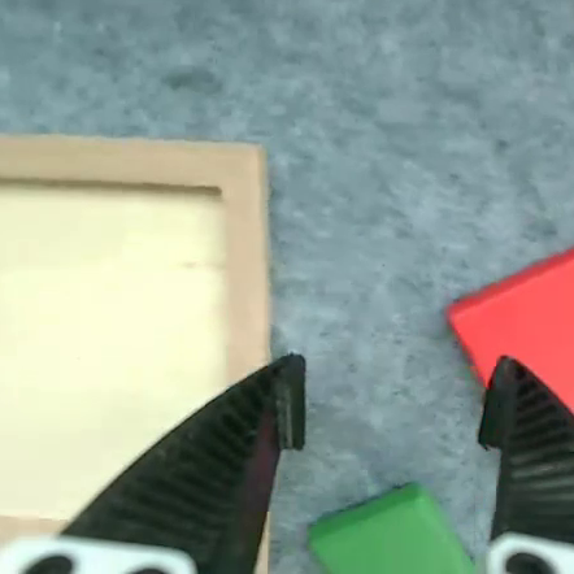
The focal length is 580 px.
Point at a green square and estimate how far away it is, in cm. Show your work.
Pixel: (398, 534)
Endpoints: (311, 529), (449, 529)
Size in pixels = 449 - 311 = 138 px
True size ≈ 3.8 cm
Distance = focal length * true size / size in pixels = 580 * 3.8 / 138 = 16.0 cm
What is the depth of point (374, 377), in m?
0.155
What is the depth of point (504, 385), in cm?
11.4
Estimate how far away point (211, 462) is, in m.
0.091
